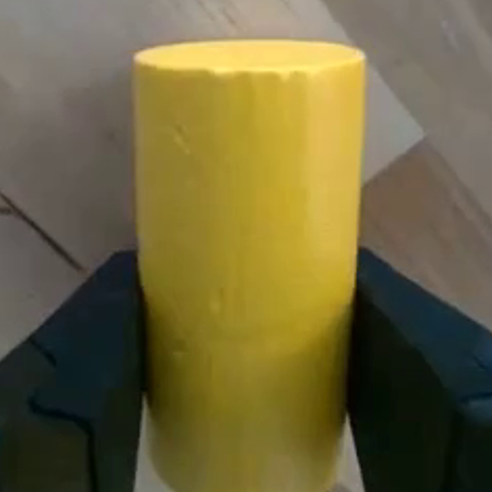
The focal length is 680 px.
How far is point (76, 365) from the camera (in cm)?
6.9
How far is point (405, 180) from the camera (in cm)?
10.5
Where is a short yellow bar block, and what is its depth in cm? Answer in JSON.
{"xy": [247, 103], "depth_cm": 7.6}
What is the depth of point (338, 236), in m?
0.08
